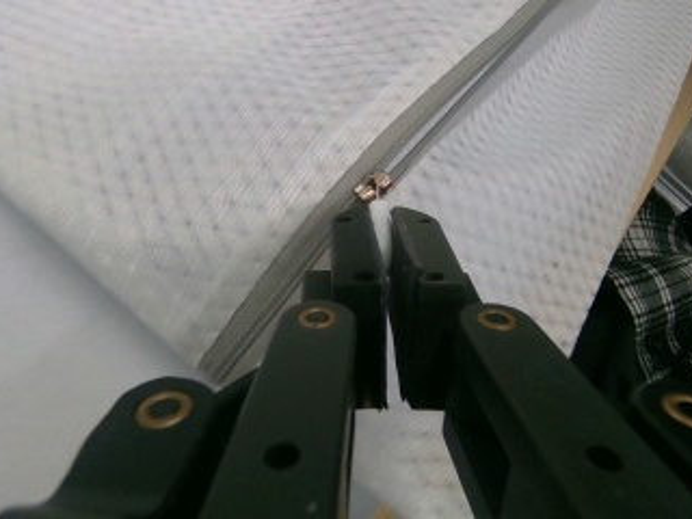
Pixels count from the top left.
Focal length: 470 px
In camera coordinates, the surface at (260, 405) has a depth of 2.3in.
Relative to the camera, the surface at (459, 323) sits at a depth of 2.9in.
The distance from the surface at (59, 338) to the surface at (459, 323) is 4.2in.
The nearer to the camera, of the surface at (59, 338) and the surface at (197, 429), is the surface at (197, 429).
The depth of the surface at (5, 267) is 5.0in.
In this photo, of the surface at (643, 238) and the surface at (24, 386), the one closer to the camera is the surface at (24, 386).
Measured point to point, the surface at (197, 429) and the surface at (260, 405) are 0.3in apart.
